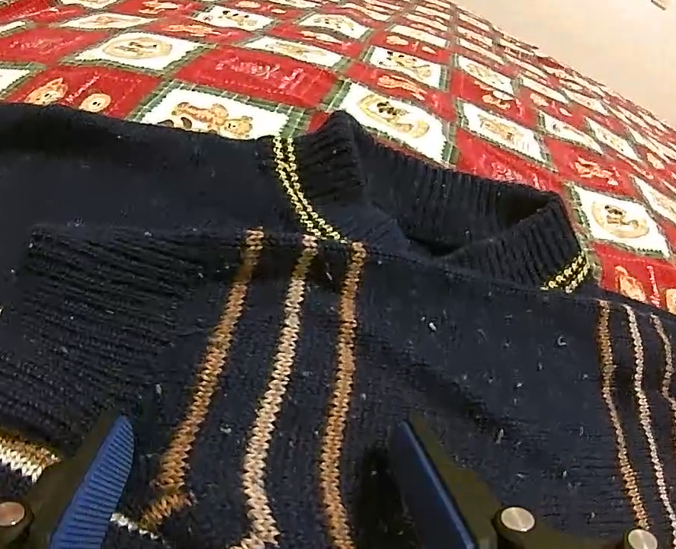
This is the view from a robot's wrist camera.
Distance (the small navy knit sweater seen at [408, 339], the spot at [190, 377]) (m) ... 0.070
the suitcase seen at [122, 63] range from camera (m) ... Not in this picture.
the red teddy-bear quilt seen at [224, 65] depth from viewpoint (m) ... 0.299
